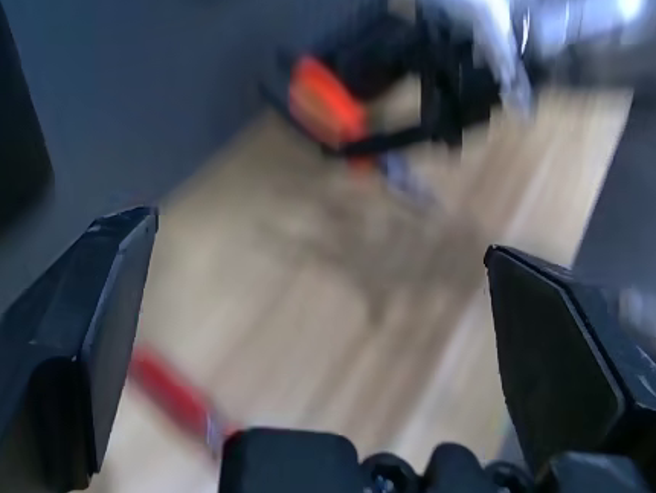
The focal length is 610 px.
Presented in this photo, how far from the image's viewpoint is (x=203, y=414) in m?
0.367

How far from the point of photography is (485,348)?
1.338ft

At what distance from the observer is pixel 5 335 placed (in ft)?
0.263

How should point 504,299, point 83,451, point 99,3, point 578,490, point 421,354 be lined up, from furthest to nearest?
1. point 421,354
2. point 99,3
3. point 504,299
4. point 83,451
5. point 578,490

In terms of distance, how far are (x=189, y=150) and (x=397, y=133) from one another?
0.522 ft

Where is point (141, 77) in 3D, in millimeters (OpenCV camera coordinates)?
(-116, -105, 359)

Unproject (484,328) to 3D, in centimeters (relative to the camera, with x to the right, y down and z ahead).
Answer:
(10.5, 5.6, 41.7)

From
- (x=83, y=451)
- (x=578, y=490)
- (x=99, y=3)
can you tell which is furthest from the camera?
(x=99, y=3)

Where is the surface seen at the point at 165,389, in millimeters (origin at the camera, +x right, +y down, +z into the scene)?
(-103, 90, 376)

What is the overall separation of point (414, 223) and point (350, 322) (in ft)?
0.357

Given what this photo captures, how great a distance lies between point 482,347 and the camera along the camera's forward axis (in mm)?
408

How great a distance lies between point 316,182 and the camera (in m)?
0.506

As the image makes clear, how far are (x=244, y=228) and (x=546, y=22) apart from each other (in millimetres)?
255

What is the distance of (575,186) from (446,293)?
0.167m

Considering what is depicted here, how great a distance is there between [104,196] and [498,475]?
1.145ft

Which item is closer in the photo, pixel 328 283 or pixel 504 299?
pixel 504 299

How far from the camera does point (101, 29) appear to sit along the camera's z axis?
1.038 ft

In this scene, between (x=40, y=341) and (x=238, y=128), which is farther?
(x=238, y=128)

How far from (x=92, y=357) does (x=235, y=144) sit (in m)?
0.421

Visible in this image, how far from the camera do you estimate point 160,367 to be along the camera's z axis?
387 mm

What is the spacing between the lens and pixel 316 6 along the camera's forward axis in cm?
52.5

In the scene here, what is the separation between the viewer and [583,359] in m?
0.093

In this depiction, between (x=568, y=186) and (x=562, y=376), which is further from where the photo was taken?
(x=568, y=186)
